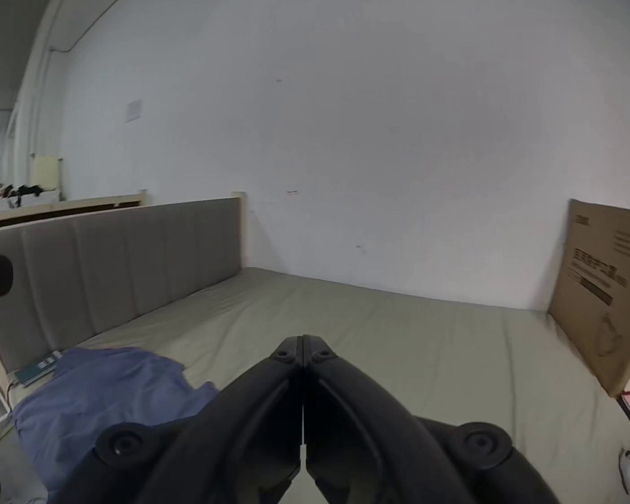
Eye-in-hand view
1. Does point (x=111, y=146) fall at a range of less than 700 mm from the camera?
no
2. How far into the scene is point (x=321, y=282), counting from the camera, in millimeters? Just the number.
1142
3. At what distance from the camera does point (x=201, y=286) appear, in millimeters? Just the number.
984
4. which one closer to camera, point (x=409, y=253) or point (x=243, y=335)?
point (x=243, y=335)
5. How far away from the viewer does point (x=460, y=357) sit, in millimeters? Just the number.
614
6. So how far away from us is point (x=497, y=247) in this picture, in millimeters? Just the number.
883
